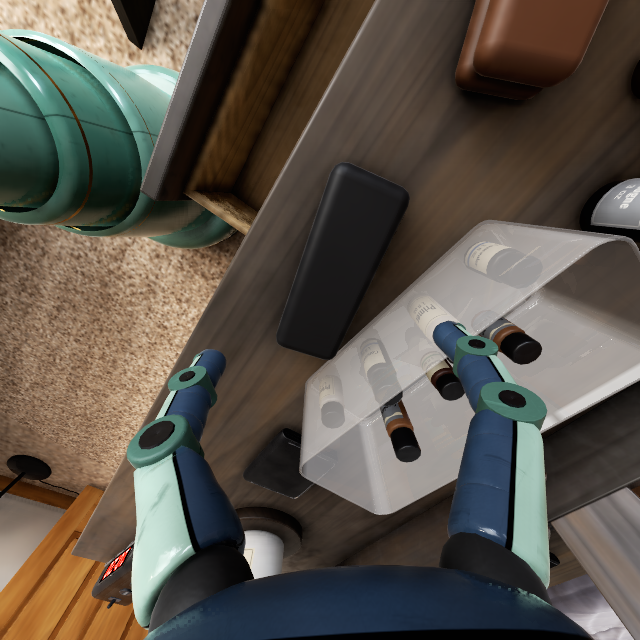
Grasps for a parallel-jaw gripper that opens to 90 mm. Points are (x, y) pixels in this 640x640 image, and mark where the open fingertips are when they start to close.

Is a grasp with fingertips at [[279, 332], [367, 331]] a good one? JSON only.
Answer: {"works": false, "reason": "off_balance"}

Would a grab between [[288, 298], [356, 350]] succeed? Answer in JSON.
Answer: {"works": false, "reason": "off_balance"}

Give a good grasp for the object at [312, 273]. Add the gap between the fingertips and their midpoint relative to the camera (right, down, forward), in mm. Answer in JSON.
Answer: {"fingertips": [[288, 253], [373, 284]], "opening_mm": 81, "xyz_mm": [11, -45, 217]}

